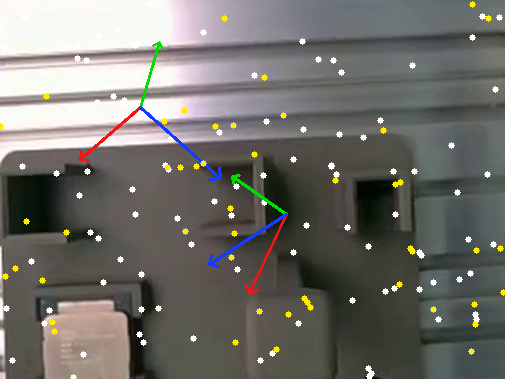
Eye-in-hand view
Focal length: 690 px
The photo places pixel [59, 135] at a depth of 377 mm.
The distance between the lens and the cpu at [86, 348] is 354 mm.
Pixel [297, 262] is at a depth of 364 mm.
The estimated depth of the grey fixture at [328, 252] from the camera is 363 mm.
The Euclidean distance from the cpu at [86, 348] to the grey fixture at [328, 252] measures 132 mm.
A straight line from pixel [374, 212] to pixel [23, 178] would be 178 mm long.
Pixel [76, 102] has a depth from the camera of 376 mm.
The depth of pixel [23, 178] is 350 mm.
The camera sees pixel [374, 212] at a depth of 351 mm.
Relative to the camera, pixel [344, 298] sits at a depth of 363 mm.
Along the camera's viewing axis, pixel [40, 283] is 371 mm out.
